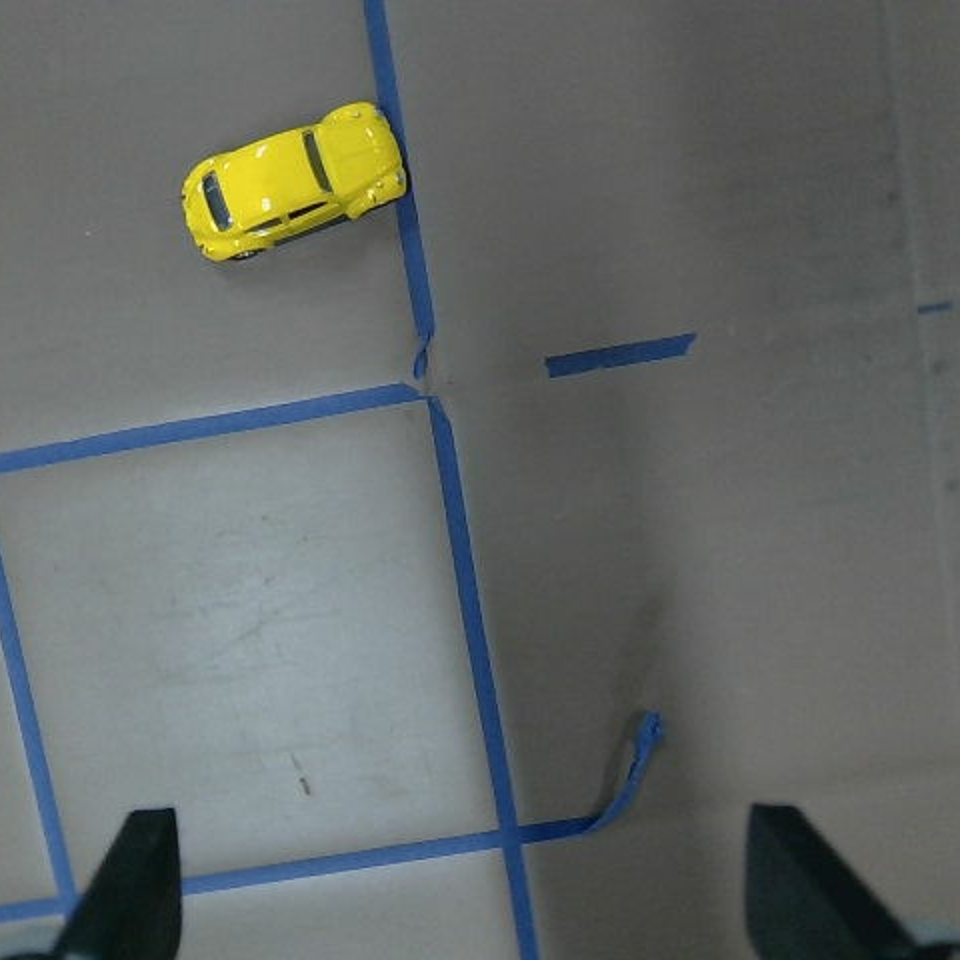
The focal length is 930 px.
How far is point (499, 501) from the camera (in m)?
0.47
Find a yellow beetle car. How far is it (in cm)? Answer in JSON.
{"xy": [291, 185], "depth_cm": 42.3}
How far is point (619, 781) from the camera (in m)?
0.49
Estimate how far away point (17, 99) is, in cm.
45.6
